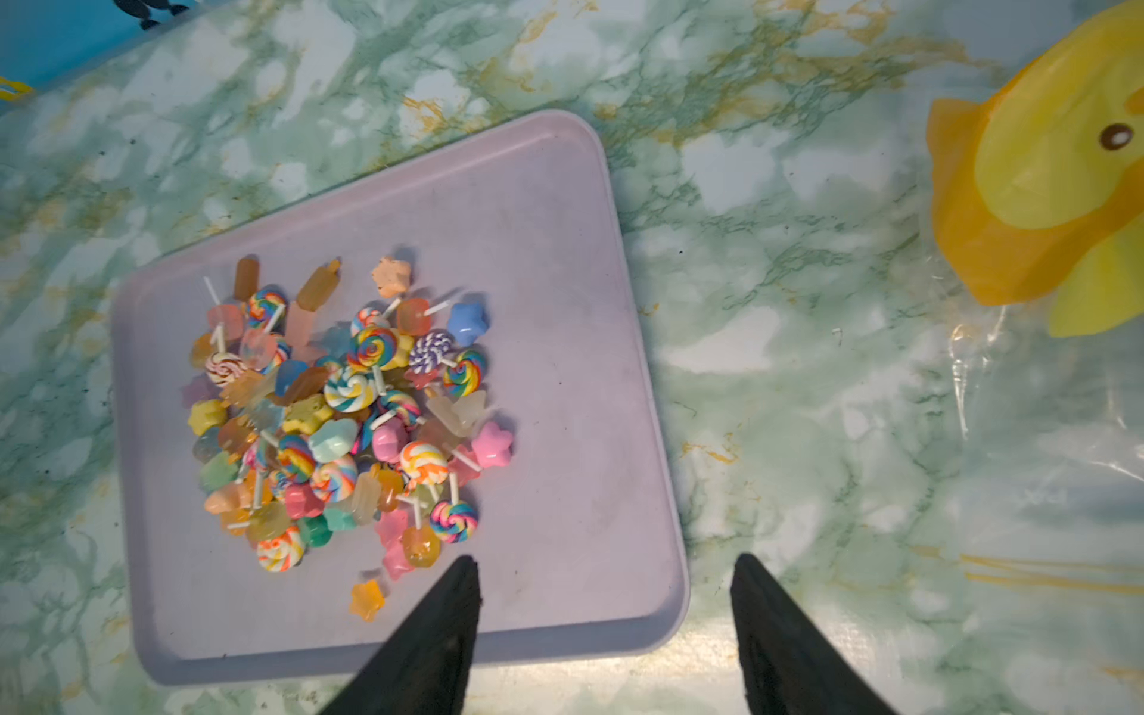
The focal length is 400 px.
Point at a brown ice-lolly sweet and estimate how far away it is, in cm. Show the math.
Position in the image: (248, 264)
Edges: (245, 301), (248, 255)
Span in the image = √((248 − 245)² + (301 − 255)²) = 46 px
Physical span ≈ 3.0 cm
Depth = focal length × physical span / span in the image = 400 × 3.0 / 46 = 26.1 cm
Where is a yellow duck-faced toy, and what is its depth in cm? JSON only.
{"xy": [1038, 155], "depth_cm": 14.2}
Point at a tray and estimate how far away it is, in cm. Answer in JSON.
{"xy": [494, 212], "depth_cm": 23.6}
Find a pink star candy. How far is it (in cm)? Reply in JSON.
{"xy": [494, 440], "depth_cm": 22.0}
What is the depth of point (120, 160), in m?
0.317
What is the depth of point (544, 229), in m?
0.229
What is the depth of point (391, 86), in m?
0.264
